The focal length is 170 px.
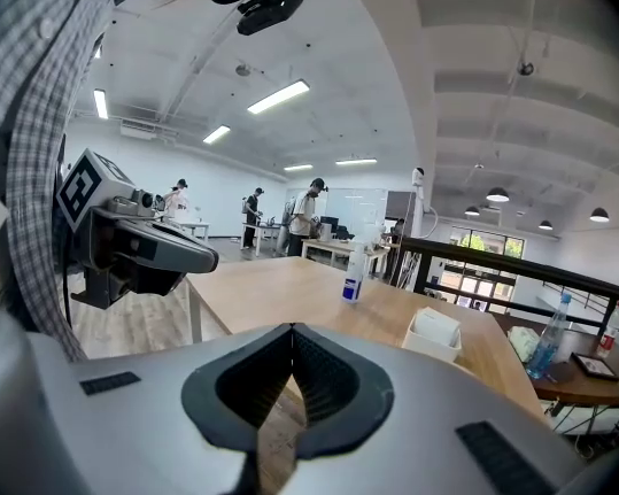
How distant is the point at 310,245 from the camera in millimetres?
2415

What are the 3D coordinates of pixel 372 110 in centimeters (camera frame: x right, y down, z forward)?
(146.3, -298.0, 314.4)

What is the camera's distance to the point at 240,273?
714mm

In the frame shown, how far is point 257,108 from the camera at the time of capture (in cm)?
227.5

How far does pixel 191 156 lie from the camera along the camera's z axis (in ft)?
13.315

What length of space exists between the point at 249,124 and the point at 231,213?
2781 mm

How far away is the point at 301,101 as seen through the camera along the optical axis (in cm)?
309.0

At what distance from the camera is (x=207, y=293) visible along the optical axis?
0.488m

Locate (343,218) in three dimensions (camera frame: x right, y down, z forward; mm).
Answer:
(1121, -924, 5551)

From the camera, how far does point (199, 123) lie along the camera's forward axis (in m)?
3.597

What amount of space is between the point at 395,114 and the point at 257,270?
173.14 inches

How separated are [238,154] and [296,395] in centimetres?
633.6

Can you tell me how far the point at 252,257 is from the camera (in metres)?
3.716

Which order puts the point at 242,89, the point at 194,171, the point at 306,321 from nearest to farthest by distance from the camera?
the point at 306,321 → the point at 242,89 → the point at 194,171

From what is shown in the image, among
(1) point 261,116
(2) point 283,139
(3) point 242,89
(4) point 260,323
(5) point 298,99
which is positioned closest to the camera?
(4) point 260,323

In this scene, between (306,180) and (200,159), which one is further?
(306,180)

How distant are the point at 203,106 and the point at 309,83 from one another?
8.452 feet

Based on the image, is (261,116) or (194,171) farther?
(194,171)

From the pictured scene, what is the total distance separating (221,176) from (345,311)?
574.2 cm

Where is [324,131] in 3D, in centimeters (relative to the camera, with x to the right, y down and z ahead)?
(47.1, -319.5, 425.7)

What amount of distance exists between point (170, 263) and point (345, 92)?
407.8 cm

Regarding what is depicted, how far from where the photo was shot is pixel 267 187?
6026 mm

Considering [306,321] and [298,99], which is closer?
[306,321]
